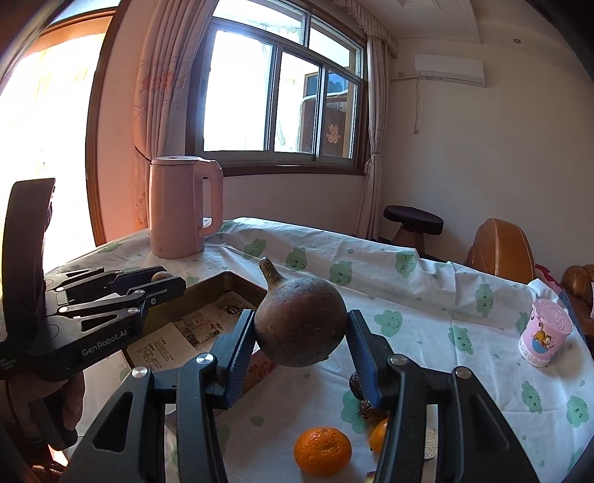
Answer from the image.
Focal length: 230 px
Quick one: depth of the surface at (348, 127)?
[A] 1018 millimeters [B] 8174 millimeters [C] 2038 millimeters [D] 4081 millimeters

C

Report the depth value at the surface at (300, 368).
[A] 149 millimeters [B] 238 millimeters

B

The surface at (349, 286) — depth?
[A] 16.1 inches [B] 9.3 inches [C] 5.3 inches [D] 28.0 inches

A

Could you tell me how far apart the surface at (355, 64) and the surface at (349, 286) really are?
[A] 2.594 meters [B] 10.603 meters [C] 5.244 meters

A

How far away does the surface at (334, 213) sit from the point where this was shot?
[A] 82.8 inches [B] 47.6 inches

A

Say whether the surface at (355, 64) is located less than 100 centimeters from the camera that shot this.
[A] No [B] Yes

A

